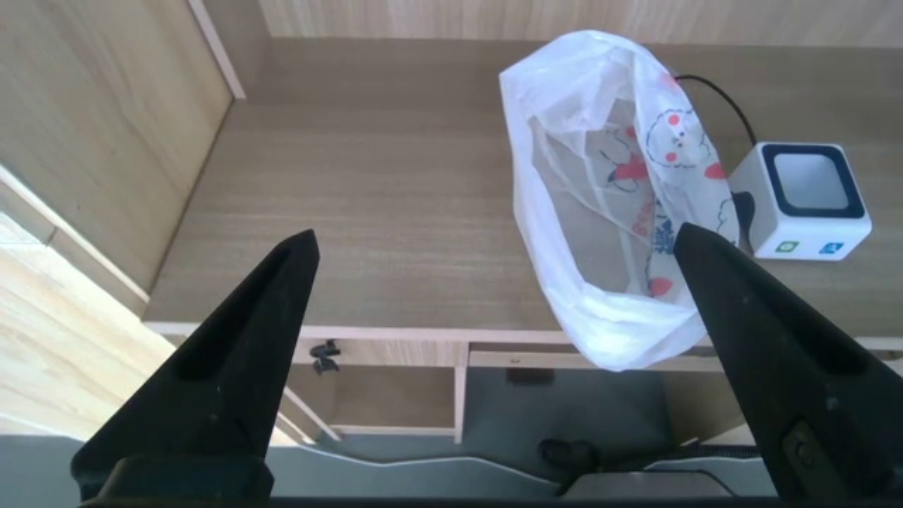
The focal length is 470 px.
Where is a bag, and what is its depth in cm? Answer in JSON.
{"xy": [614, 198], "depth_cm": 53.8}
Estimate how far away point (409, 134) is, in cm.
59.7
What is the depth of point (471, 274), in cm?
48.6
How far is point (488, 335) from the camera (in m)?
0.456
